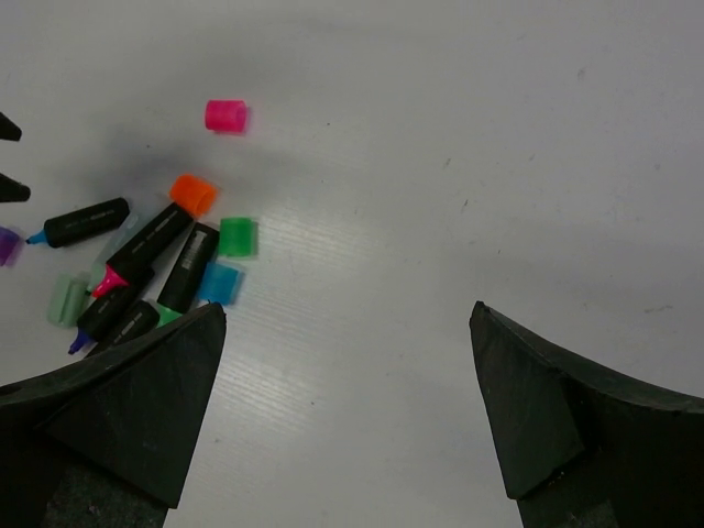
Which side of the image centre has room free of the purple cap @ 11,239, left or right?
right

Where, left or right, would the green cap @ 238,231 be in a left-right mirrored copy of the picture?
right

